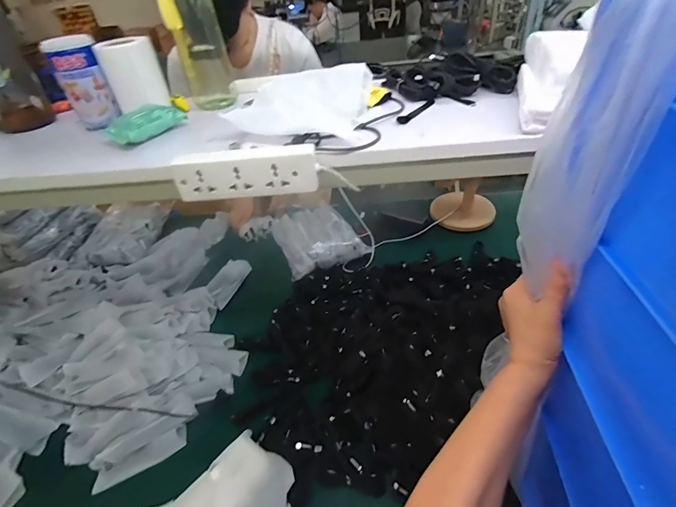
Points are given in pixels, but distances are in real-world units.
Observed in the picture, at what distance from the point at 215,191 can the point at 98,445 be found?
1.773ft

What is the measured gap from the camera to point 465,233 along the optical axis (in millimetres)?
1019

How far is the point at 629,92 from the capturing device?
0.702ft

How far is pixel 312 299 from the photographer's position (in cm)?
87.8

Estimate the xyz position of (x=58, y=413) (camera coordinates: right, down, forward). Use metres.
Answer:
(-0.550, 0.316, 0.704)

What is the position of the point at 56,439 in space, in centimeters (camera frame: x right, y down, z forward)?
(-53.2, 35.2, 67.7)

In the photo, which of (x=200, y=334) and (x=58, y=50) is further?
(x=200, y=334)

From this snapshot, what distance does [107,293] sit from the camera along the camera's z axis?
89.5 centimetres

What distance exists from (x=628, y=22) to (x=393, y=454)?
61.7 centimetres

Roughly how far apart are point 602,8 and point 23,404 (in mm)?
1012

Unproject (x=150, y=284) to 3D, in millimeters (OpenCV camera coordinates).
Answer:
(-505, 83, 963)

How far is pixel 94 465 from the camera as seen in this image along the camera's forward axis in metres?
0.616

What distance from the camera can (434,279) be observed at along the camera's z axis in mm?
824

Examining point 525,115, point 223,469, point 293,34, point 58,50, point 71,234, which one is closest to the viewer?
point 525,115

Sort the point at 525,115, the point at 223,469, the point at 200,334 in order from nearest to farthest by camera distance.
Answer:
the point at 525,115
the point at 223,469
the point at 200,334

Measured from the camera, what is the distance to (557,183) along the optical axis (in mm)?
277

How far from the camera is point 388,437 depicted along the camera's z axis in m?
0.615

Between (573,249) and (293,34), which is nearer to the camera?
(573,249)

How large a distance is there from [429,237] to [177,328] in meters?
0.708

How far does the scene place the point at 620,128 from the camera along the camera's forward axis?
0.737ft

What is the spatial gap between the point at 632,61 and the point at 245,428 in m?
0.713

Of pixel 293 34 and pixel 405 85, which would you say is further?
pixel 293 34

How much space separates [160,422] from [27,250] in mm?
737
